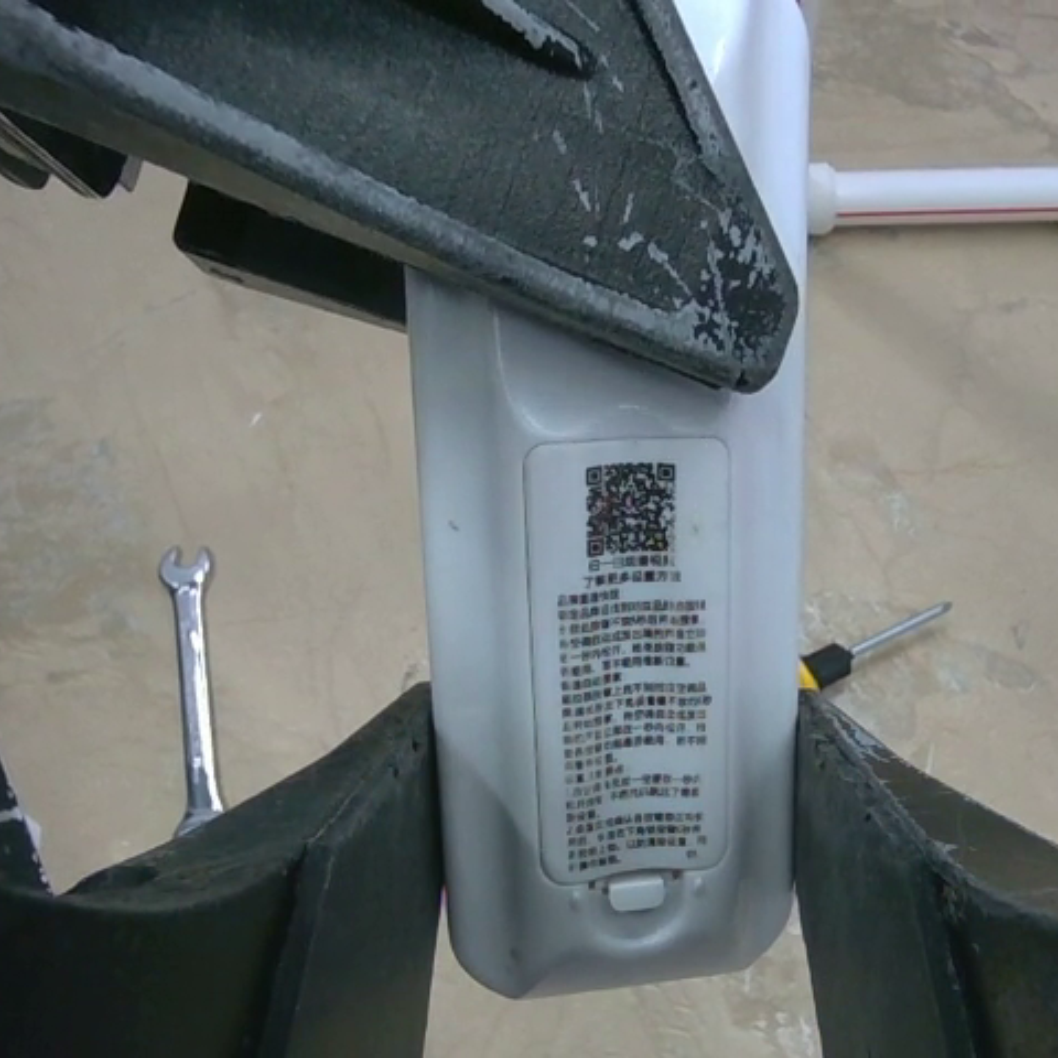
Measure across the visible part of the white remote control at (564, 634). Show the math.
True size ≈ 4.6 cm
Opposite edges: (430, 634), (796, 634)
Size in the image = 796 - 430 = 366 px
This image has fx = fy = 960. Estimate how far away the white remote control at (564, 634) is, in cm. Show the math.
Depth = focal length * true size / size in the image = 960 * 4.6 / 366 = 12.1 cm
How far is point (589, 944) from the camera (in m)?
0.124
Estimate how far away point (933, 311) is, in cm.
45.6
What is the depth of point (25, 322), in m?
0.453
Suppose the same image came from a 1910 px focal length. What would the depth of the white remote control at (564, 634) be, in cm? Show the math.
Depth = focal length * true size / size in the image = 1910 * 4.6 / 366 = 24.0 cm
